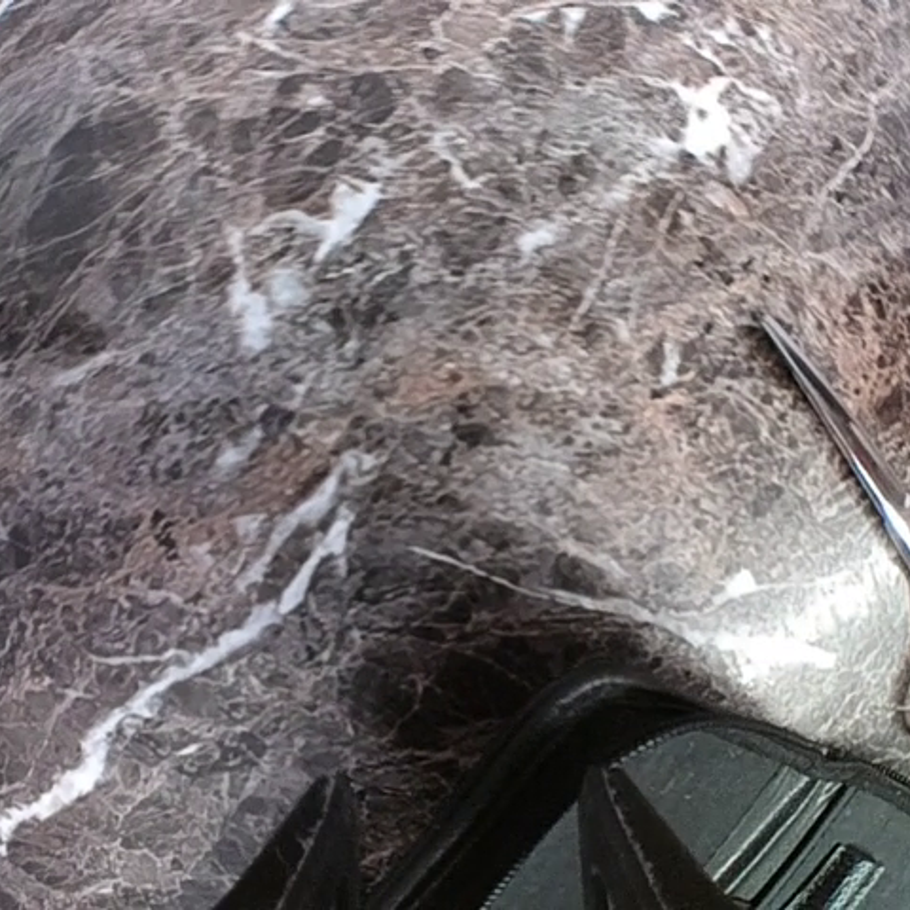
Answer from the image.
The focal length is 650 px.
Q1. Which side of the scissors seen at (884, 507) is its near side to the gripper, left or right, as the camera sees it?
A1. Left.

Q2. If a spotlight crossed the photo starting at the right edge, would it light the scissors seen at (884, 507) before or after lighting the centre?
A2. Before.

